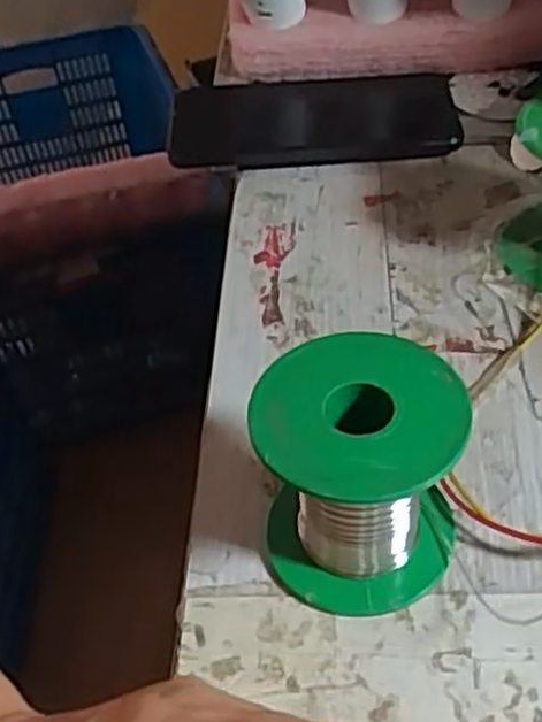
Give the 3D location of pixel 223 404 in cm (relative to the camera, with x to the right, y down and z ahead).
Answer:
(-2.0, 1.9, 36.4)

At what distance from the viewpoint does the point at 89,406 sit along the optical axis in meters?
1.283

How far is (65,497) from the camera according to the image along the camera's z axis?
49.96 inches

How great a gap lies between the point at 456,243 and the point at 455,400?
0.187 m

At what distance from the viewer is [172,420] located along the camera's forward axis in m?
1.292

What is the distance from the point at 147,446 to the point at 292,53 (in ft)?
2.784

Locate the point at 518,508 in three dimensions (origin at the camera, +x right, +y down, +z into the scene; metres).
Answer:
(0.094, 0.056, 0.316)

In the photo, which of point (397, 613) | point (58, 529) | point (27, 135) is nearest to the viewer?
point (397, 613)

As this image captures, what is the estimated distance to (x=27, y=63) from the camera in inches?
64.67

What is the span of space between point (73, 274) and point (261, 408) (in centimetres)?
91.9

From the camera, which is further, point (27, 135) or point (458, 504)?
point (27, 135)

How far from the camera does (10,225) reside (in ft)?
3.272

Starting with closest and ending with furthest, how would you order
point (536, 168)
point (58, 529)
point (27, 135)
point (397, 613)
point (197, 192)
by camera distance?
point (397, 613), point (536, 168), point (197, 192), point (58, 529), point (27, 135)

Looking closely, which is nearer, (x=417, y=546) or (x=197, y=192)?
(x=417, y=546)

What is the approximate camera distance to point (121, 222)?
3.454ft

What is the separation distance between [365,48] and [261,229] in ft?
0.518

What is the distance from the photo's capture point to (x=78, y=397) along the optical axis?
50.46 inches

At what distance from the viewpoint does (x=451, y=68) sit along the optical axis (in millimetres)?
530

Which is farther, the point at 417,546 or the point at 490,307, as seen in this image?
the point at 490,307

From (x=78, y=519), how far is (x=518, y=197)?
96.7cm

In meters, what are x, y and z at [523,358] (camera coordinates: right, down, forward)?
(0.109, -0.001, 0.364)

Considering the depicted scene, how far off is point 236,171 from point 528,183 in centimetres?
16.0

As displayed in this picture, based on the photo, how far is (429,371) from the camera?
0.886 feet
